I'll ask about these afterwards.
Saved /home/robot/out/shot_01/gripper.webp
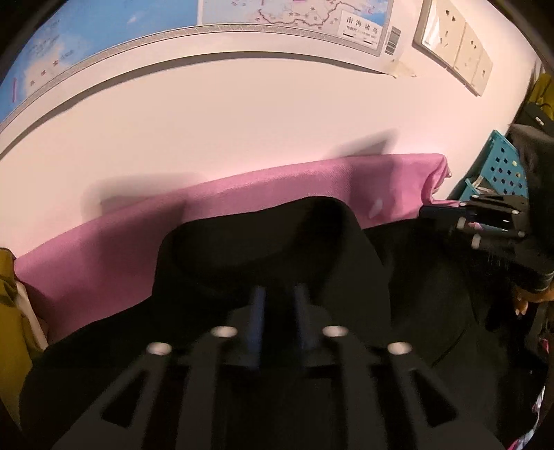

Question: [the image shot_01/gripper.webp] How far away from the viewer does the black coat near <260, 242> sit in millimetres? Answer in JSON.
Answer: {"result_mm": 155}

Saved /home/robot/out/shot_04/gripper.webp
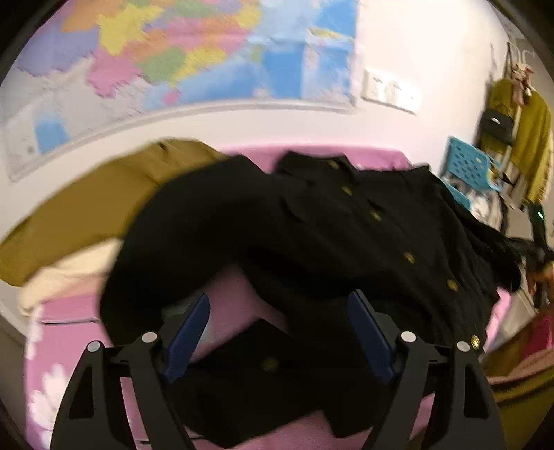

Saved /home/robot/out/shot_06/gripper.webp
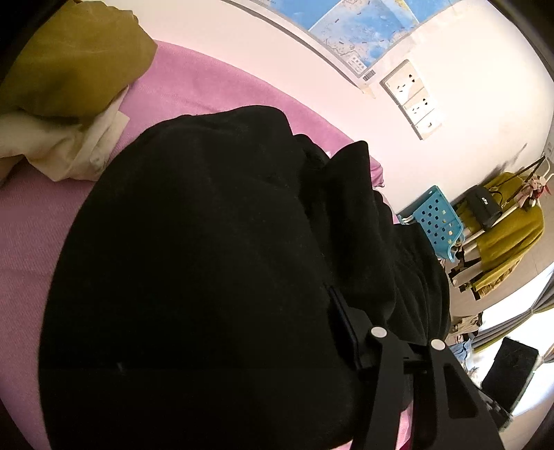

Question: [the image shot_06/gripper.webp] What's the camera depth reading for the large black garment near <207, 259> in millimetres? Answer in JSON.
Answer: {"result_mm": 70}

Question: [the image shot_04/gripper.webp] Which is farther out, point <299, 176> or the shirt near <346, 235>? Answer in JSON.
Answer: {"result": "point <299, 176>"}

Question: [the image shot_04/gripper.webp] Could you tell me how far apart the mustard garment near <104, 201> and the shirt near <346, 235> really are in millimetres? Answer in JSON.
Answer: {"result_mm": 321}

